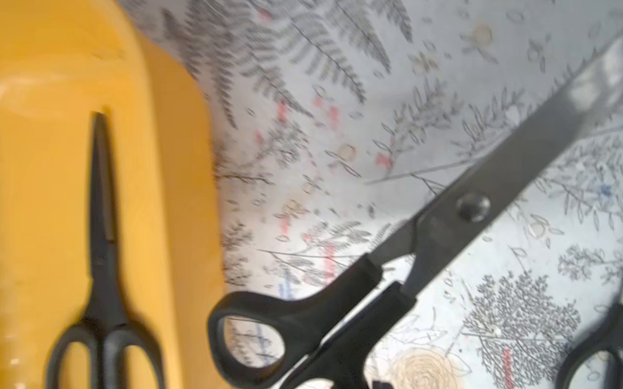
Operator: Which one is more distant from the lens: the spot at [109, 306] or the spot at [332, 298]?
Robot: The spot at [109, 306]
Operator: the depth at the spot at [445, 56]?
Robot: 16.4 cm
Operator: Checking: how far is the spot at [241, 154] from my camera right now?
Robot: 19.2 cm
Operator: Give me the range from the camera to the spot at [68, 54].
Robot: 20.5 cm
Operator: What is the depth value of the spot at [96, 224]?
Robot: 20.2 cm
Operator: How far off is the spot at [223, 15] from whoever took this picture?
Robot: 19.1 cm
